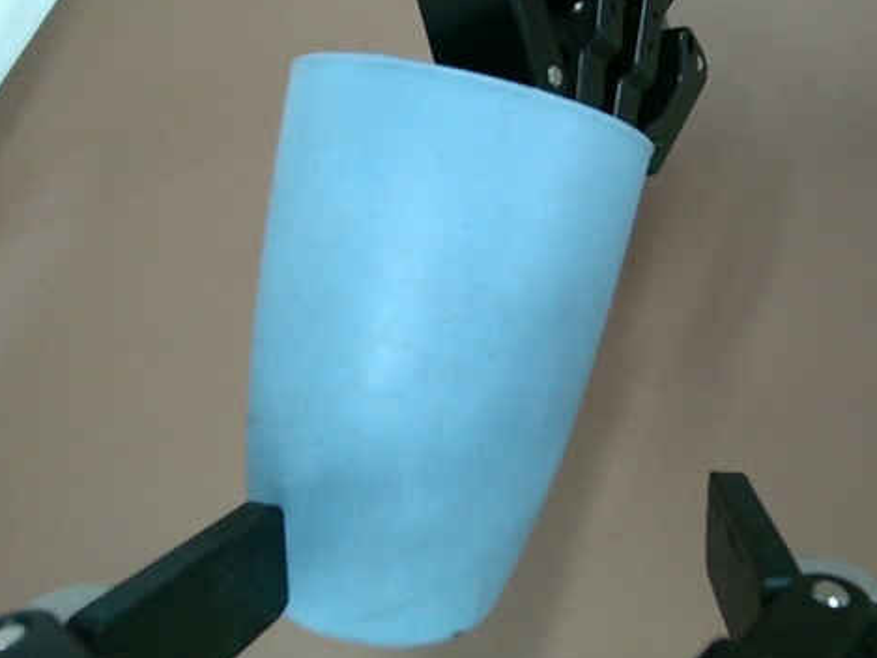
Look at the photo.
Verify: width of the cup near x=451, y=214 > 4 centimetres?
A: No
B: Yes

B: Yes

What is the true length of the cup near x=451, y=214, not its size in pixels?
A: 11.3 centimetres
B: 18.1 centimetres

A: 11.3 centimetres

